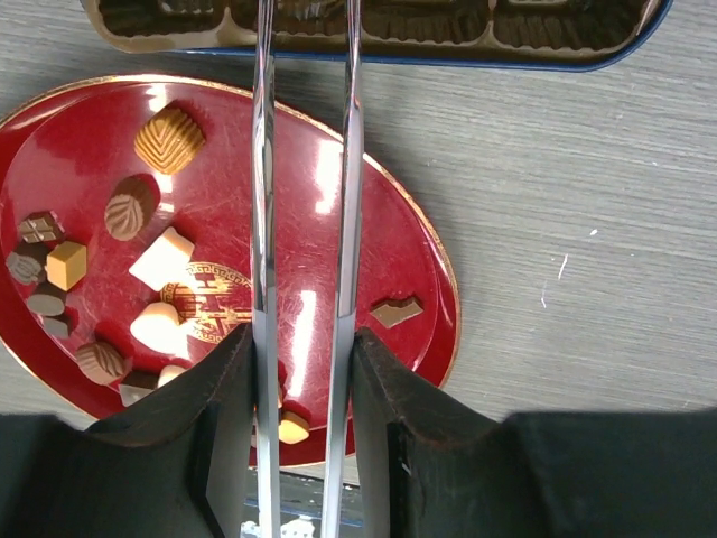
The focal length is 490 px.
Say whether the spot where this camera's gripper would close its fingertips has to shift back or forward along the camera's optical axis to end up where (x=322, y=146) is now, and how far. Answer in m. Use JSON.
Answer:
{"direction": "forward", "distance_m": 0.090}

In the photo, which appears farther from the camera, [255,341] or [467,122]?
[467,122]

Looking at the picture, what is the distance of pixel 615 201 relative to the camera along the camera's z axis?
0.252m

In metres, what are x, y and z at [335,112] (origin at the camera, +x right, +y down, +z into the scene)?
(-0.011, -0.075, 0.232)

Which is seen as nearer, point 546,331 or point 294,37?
point 294,37

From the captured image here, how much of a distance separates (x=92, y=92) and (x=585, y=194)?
24.2 cm

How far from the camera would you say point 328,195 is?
25.5 centimetres

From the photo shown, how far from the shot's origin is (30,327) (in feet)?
1.056

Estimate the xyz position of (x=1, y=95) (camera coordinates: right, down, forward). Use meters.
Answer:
(-0.184, -0.089, 0.232)

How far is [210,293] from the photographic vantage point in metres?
0.300

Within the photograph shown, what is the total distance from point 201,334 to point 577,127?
9.90 inches

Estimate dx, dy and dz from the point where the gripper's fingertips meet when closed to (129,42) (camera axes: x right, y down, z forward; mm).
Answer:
(-60, -97, 9)

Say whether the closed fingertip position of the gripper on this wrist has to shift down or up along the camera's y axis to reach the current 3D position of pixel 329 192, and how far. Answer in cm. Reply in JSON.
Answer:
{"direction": "up", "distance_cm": 6.0}

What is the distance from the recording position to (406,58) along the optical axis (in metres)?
0.160

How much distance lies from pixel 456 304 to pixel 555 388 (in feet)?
0.418

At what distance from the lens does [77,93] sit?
8.33 inches

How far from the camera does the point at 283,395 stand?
35.9 cm

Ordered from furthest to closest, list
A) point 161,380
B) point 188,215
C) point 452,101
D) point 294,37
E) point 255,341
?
point 161,380 → point 188,215 → point 452,101 → point 294,37 → point 255,341

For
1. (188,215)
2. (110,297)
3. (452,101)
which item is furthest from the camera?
(110,297)

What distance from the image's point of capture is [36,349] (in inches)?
12.87

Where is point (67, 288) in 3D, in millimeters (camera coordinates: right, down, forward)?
(-177, 12, 278)

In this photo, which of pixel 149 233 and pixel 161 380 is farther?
pixel 161 380

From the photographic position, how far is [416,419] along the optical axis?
7.7 cm

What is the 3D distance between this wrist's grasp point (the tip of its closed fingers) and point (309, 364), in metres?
0.194

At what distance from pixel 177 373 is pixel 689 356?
0.334m

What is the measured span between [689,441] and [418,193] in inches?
8.89

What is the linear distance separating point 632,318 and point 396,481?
27.0 cm
